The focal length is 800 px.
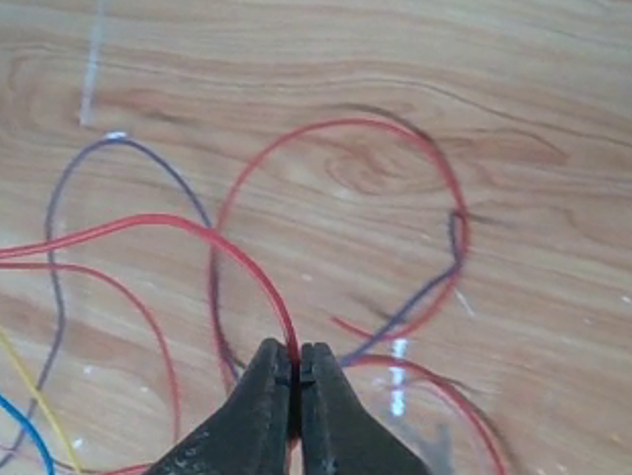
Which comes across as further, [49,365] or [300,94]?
[49,365]

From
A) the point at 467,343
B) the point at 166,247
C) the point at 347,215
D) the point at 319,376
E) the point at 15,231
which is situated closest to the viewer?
the point at 319,376

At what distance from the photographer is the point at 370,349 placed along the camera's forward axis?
271mm

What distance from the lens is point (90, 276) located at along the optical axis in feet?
1.075

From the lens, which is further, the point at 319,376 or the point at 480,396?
the point at 480,396

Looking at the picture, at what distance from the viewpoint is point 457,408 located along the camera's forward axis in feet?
0.840

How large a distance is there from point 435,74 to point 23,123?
190 mm

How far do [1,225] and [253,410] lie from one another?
0.920 feet

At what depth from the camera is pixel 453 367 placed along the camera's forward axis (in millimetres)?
259

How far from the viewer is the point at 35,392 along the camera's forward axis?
1.090 ft

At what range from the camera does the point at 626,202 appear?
24.2cm

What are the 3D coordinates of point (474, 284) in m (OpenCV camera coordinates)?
(0.051, 0.015, 0.259)

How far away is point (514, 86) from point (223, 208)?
116 millimetres

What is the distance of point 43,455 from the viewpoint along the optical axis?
0.326 meters

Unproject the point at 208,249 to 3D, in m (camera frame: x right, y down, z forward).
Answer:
(-0.041, 0.005, 0.304)

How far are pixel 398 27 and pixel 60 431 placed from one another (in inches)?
8.24

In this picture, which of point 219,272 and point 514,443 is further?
point 219,272

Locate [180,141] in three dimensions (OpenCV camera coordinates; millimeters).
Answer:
(-54, -38, 317)

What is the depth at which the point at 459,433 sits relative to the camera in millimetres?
255

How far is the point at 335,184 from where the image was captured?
0.936 ft

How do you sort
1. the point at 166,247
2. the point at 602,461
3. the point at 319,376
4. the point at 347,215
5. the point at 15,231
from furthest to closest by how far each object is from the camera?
the point at 15,231
the point at 166,247
the point at 347,215
the point at 602,461
the point at 319,376

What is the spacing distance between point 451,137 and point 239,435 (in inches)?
7.41
